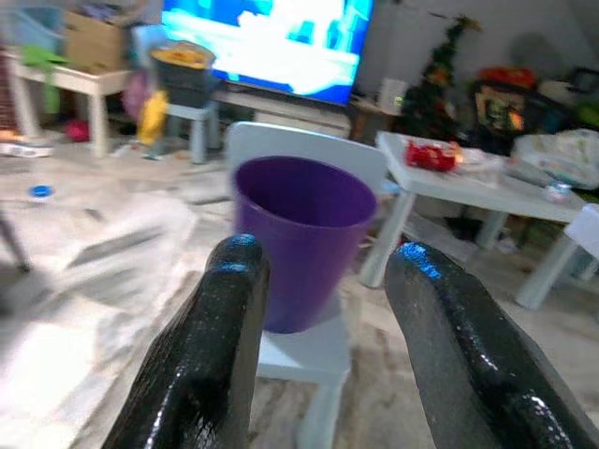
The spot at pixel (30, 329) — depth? 1.004 m.
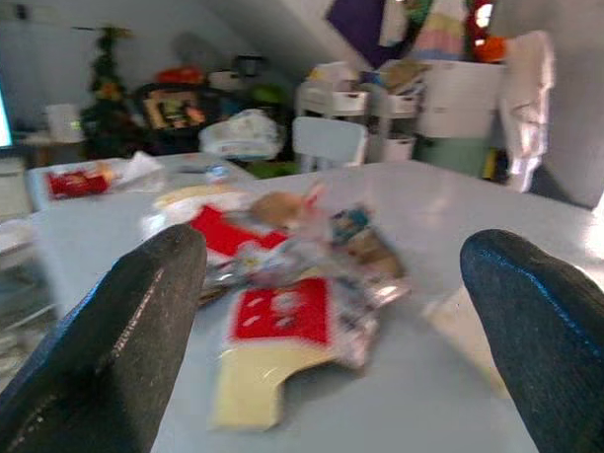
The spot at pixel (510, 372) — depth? 0.081 m.
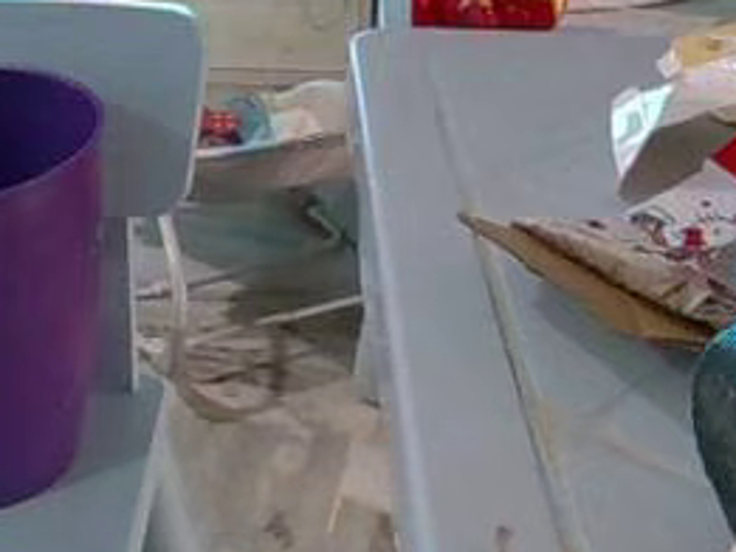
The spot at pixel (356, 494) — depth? 1.373 m.
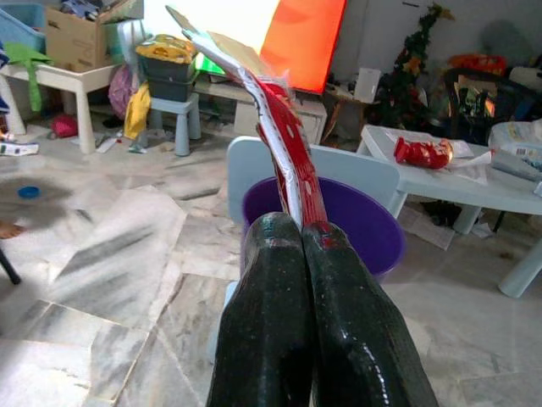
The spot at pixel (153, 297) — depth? 1.086 m.
